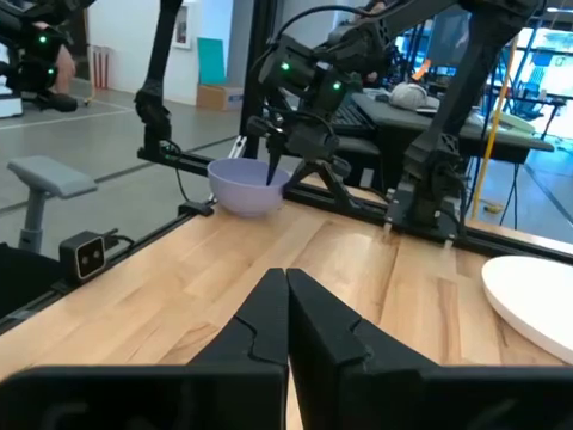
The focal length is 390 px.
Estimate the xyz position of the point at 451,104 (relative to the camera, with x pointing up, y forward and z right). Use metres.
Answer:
(0.182, 0.659, 0.270)

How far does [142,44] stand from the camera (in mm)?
4927

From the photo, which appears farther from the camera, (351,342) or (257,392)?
(351,342)

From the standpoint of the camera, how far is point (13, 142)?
10.532 feet

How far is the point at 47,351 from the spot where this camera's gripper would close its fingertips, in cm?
34.5

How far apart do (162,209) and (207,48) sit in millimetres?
3582

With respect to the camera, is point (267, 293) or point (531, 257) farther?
point (531, 257)

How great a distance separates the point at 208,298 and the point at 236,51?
18.384ft

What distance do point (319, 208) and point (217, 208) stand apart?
206 millimetres

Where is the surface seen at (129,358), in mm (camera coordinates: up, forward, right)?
(-138, 356, -151)

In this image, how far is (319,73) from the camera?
58.2 cm

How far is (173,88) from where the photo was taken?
5.52m

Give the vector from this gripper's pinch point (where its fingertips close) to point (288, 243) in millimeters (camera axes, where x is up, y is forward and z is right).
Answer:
(-26, 518, 0)

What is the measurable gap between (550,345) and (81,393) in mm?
561

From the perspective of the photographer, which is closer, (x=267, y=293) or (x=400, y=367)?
(x=400, y=367)

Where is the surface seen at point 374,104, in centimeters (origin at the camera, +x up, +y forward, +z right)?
(35.3, 126.4, 27.8)

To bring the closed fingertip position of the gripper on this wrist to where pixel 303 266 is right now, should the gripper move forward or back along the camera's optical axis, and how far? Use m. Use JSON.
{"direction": "forward", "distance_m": 0.459}

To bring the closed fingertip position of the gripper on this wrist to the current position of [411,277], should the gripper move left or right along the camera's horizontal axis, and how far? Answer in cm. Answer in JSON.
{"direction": "right", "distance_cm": 18.4}

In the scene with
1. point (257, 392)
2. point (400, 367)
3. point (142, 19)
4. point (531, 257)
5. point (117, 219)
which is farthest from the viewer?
point (142, 19)

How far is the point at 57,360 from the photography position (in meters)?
0.34

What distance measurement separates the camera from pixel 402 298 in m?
0.54

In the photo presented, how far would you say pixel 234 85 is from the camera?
18.452 ft

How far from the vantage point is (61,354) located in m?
0.35

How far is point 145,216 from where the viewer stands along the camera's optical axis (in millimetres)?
2377

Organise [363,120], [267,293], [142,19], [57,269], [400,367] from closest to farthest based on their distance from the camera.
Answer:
[400,367] < [267,293] < [57,269] < [363,120] < [142,19]

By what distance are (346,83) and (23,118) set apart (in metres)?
4.46

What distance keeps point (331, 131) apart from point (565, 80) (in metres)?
5.43
